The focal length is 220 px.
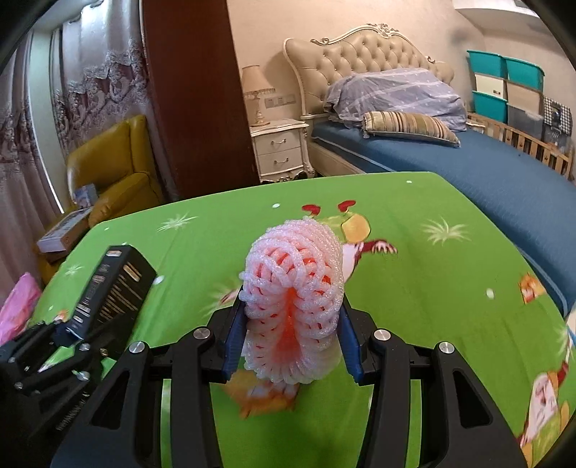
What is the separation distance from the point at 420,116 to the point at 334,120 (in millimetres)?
702

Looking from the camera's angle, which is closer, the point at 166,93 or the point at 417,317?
the point at 417,317

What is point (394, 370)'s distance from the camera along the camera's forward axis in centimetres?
5.4

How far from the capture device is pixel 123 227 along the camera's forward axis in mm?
354

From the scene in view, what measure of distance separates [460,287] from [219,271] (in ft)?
0.778

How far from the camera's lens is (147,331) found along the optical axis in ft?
0.543

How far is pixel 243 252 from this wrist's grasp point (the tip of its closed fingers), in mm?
125

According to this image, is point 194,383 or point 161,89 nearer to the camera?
point 194,383

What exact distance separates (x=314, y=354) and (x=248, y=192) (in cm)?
30.5

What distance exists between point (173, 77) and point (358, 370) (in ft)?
2.458

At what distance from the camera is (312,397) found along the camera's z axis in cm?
11.4

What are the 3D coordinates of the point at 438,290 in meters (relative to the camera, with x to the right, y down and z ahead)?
(0.129, 0.046, 0.159)

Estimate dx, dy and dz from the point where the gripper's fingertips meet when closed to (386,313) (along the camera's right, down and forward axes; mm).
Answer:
(74, 22, 26)

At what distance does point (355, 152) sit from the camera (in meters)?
1.161

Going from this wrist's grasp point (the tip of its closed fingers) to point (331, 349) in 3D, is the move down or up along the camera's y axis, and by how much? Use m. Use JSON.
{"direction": "down", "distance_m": 0.020}

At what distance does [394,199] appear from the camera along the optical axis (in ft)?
0.928

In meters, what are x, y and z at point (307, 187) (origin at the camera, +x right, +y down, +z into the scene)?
(0.028, -0.080, 0.345)

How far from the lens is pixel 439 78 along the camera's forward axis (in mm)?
1559

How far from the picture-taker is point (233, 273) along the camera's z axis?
0.708 feet

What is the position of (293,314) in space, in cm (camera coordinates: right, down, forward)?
(0.1, 3.5, 9.9)

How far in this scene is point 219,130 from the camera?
0.597 m

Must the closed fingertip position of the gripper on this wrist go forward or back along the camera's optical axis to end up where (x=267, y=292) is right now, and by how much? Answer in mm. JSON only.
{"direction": "back", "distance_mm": 37}

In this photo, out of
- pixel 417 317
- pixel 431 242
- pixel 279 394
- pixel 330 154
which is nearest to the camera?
pixel 279 394

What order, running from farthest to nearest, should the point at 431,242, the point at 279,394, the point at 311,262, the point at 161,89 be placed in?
the point at 161,89
the point at 431,242
the point at 279,394
the point at 311,262

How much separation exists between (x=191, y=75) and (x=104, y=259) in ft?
2.020

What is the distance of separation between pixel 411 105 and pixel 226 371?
5.772 ft
